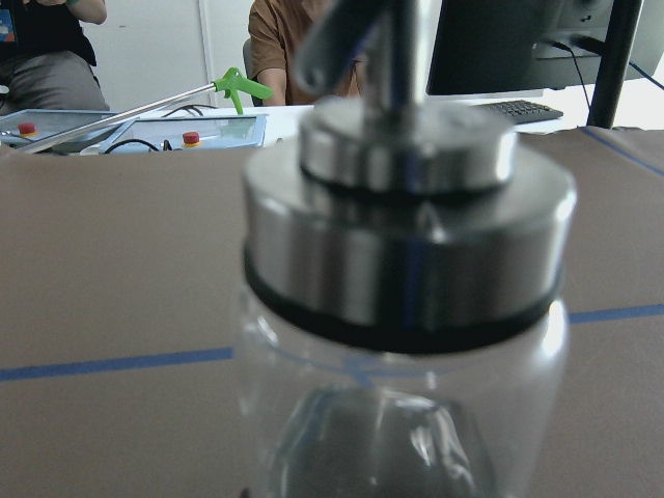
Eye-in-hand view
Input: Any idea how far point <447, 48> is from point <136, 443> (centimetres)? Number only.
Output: 67.4
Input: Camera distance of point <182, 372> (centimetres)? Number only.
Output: 26.8
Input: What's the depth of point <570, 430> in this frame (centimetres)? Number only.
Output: 23.5
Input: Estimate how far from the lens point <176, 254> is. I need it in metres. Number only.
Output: 0.384
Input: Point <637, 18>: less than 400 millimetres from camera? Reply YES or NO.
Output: NO.
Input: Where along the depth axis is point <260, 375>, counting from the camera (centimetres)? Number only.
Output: 25.5
